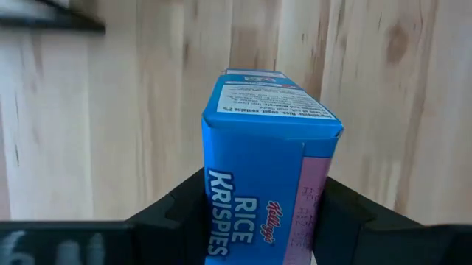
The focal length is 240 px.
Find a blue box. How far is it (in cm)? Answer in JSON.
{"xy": [265, 169], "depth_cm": 6.7}
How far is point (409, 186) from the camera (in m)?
0.226
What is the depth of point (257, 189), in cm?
7.0
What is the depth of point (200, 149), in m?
0.228
